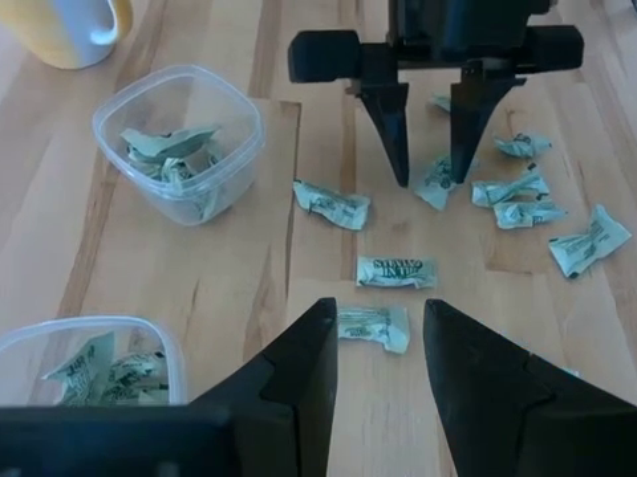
Moving a pointer leftward across the image, is the pale green-and-white wrapper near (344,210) reached after the green-and-white packet near (576,251)? yes
Suppose the frame were flipped horizontally; would the pale green-and-white wrapper then be leftward of the green-and-white packet near (576,251)? no
